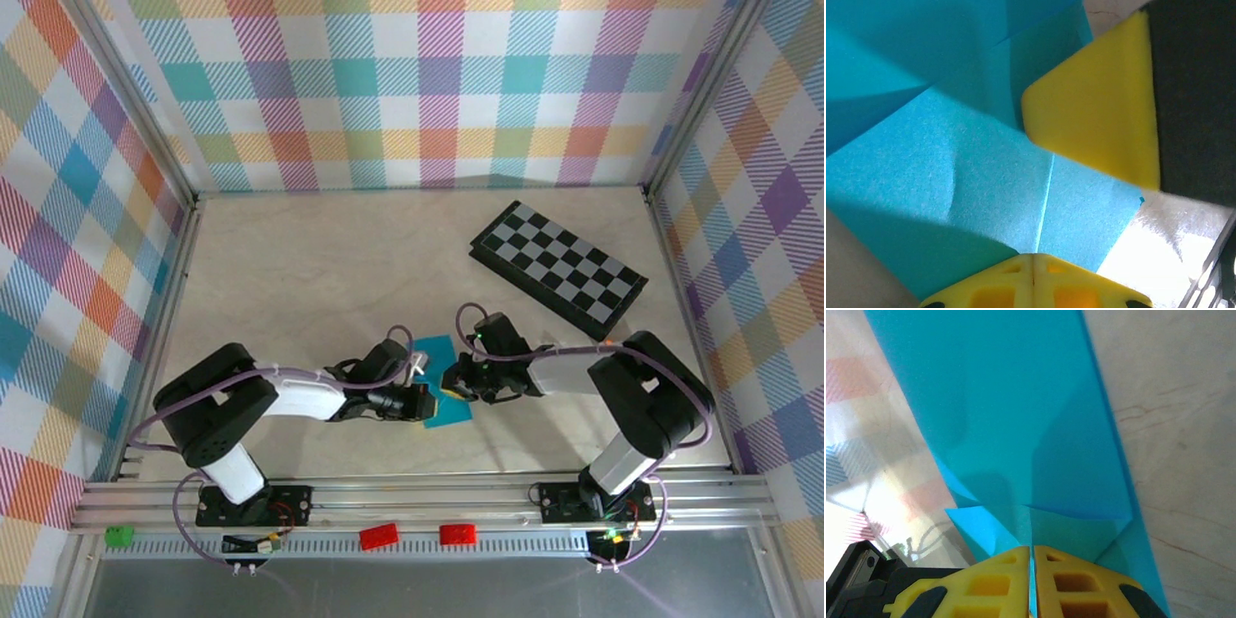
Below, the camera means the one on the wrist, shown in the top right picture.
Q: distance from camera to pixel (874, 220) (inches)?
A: 2.4 in
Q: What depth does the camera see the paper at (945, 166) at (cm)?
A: 7.0 cm
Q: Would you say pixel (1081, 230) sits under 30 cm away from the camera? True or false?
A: true
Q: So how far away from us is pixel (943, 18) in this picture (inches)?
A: 2.7 in
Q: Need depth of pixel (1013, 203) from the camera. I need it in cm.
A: 8.5 cm
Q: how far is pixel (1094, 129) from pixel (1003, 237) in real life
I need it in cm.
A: 4.2 cm
